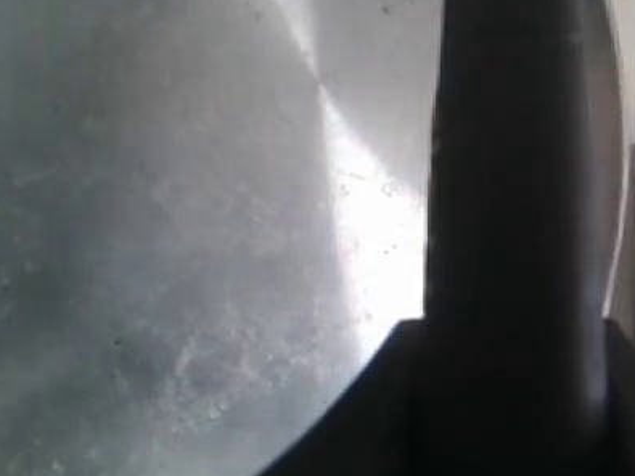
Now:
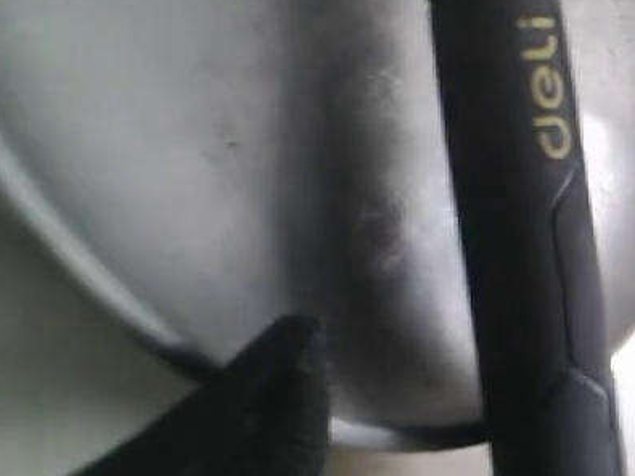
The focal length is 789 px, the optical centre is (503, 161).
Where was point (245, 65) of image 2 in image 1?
[66, 173]
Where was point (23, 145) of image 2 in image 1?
out of view
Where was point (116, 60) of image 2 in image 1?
out of view
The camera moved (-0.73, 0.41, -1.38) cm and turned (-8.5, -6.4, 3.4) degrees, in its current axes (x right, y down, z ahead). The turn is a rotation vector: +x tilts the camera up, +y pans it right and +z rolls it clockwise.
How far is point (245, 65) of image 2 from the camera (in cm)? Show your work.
Match in image 1: (66, 173)
Lens distortion: small
With the camera's turn undone = (66, 173) rotated by (8.5, 6.4, -3.4) degrees = (171, 80)
Disparity in x = 171 - 245 = -74 px
Pixels from centre = 171 - 503 = -332 px
Depth = (focal length * move right - pixels from centre * move ahead) / disparity = (789 * (-0.73) - (-332) * (-1.38)) / (-74) = (-575.97 - 458.16) / (-74) = -1034.13 / (-74) = 14.0 cm
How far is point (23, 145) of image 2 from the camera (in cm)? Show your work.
Match in image 1: out of view, so can't triangulate
Estimated depth ~ 11.1 cm
